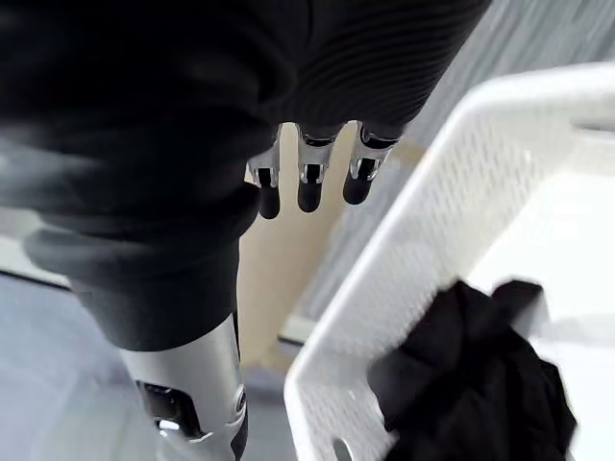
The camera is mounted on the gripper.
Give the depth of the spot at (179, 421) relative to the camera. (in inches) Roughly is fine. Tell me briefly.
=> The camera sees the spot at (179, 421) at a depth of 3 inches.
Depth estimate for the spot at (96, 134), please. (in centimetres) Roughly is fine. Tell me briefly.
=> In camera coordinates, the spot at (96, 134) has a depth of 4 centimetres.
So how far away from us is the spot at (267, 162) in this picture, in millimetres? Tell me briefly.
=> Looking through the camera, the spot at (267, 162) is about 139 millimetres away.
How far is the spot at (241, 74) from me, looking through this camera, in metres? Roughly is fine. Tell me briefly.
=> The spot at (241, 74) sits 0.05 metres from the camera.
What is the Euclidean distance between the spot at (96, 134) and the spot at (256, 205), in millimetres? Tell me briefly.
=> The 3D distance between the spot at (96, 134) and the spot at (256, 205) comes to 32 millimetres.
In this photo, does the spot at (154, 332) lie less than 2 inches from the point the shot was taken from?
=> No
